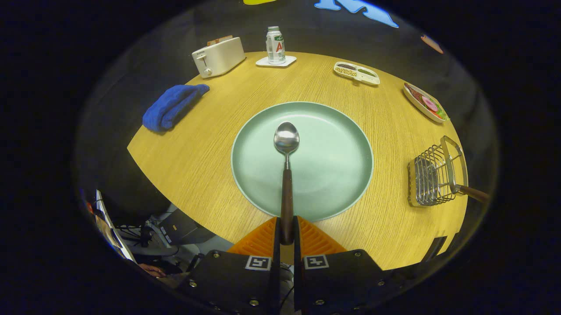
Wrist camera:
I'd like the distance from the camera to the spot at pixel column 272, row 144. Looking through the camera, the spot at pixel column 272, row 144 is about 22.7 cm away.
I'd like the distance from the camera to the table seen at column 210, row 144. Looking through the camera, the table seen at column 210, row 144 is about 24.5 cm away.
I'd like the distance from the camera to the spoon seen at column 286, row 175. Looking through the camera, the spoon seen at column 286, row 175 is about 18.4 cm away.
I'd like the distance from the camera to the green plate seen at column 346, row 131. Looking through the camera, the green plate seen at column 346, row 131 is about 22.4 cm away.
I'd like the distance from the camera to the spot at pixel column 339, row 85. Looking through the camera, the spot at pixel column 339, row 85 is about 32.2 cm away.
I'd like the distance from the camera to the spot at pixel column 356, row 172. Looking through the camera, the spot at pixel column 356, row 172 is about 19.2 cm away.
